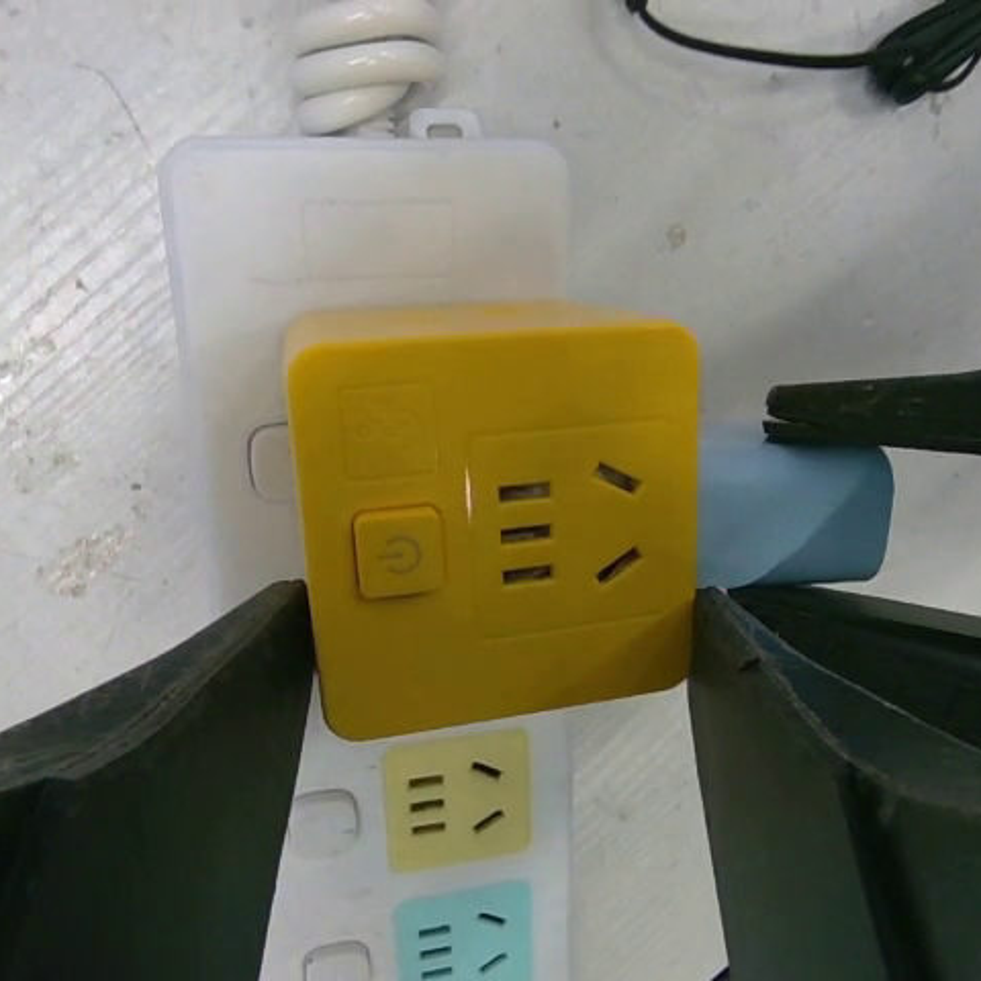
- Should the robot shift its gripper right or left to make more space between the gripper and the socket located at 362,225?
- right
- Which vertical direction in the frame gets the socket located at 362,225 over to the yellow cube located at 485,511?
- down
